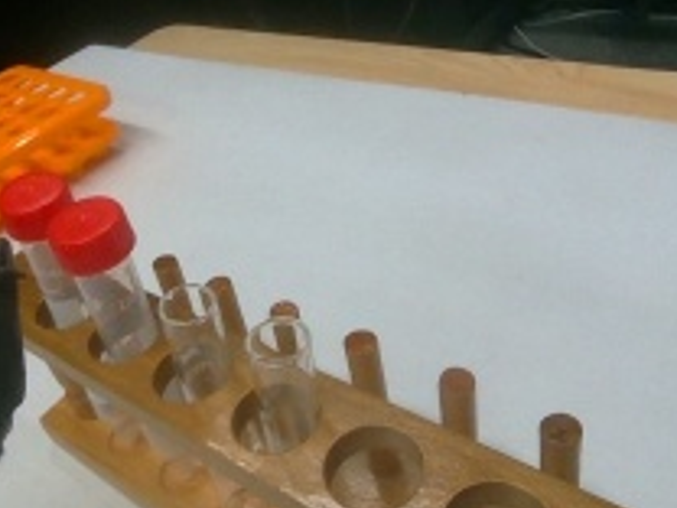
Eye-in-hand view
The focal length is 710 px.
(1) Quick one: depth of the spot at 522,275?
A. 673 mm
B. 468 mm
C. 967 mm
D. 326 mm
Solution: D
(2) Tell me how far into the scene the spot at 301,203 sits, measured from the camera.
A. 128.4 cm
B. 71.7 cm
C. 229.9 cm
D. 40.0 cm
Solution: D
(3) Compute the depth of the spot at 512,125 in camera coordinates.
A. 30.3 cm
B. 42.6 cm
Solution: B
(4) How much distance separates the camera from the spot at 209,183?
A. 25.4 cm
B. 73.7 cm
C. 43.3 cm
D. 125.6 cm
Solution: C
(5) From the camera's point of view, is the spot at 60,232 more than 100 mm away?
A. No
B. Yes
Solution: B
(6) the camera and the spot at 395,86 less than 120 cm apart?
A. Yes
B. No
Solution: A
